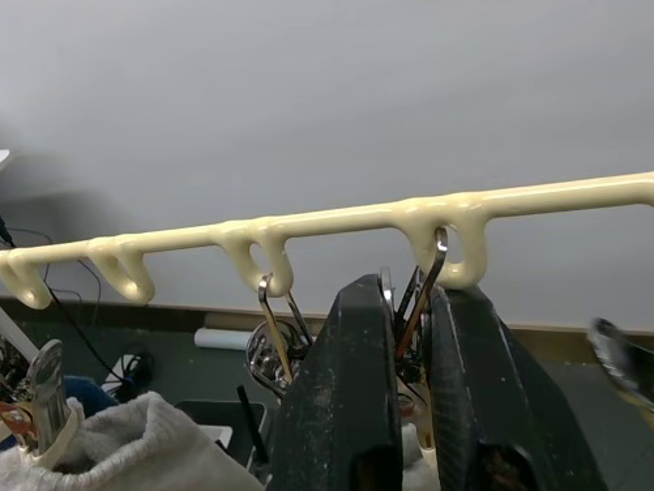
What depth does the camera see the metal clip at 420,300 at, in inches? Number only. 3.8
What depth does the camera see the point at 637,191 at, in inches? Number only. 3.3
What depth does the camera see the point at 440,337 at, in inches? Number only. 3.3
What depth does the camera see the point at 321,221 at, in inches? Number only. 4.2
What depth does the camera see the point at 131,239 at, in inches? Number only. 5.2
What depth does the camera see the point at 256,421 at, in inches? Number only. 39.5
